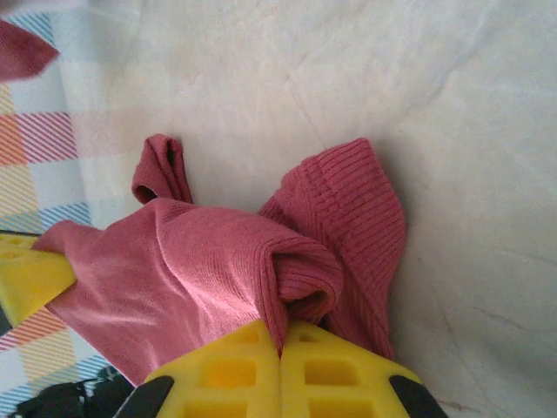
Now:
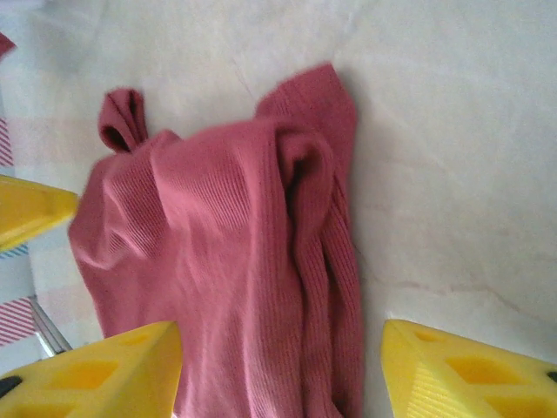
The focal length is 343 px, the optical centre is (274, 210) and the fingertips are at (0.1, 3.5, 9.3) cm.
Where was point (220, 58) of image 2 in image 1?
[271, 71]
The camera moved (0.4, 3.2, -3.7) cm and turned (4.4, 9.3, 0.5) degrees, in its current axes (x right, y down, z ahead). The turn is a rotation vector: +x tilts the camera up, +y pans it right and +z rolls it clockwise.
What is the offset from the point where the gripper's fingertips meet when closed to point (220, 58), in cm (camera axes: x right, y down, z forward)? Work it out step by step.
Same point in image 1: (271, 71)
Lens distortion: small
Without the rotation = (271, 71) rotated by (-4.4, -9.3, -0.5) degrees = (214, 99)
Shift in y = 99 - 58 = 41 px
Pixels from centre = 99 - 210 = -111 px
Depth = (focal length * move down - pixels from centre * move ahead) / shift = (343 * 3.2 - (-111) * (-3.7)) / 41 = (1097.6 - 410.7) / 41 = 686.9 / 41 = 16.8 cm
Right of the camera = (x - centre x) * depth / focal length = (220 - 274) * 16.8 / 343 = -2.6 cm
Down from the camera = (y - centre y) * depth / focal length = (58 - 210) * 16.8 / 343 = -7.4 cm
Offset = (right, down, depth) - fingertips = (-2.6, -7.4, 16.8) - (0.1, 3.5, 9.3) = (-2.7, -10.9, 7.5) cm
Would closing now pinch that exact spot? no
